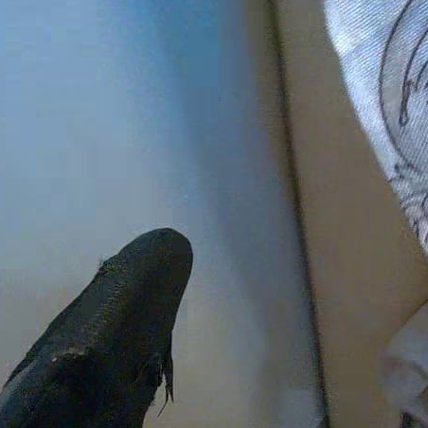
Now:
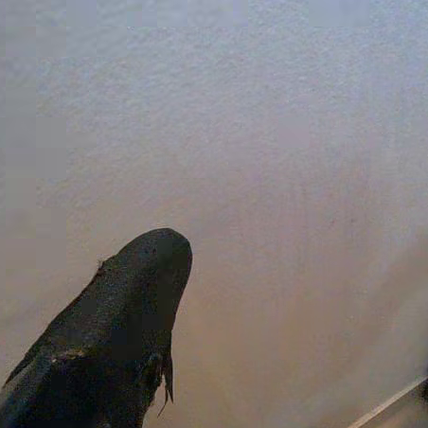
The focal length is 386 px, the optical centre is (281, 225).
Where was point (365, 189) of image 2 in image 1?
hidden
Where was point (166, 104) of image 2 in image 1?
out of view
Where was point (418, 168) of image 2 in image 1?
hidden
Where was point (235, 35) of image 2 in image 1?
out of view
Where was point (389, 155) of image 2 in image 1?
hidden
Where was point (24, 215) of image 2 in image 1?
out of view
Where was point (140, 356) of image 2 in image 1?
on the gripper
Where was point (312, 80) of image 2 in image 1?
out of view
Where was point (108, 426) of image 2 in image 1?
on the gripper
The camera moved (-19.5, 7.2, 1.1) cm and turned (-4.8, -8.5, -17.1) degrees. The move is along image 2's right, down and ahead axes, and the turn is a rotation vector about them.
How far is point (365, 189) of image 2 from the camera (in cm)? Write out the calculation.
Match in image 1: hidden, so can't triangulate
Depth by eye ≈ 30.2 cm
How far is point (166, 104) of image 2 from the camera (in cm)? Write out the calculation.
Match in image 1: out of view, so can't triangulate
Depth by eye ≈ 18.1 cm
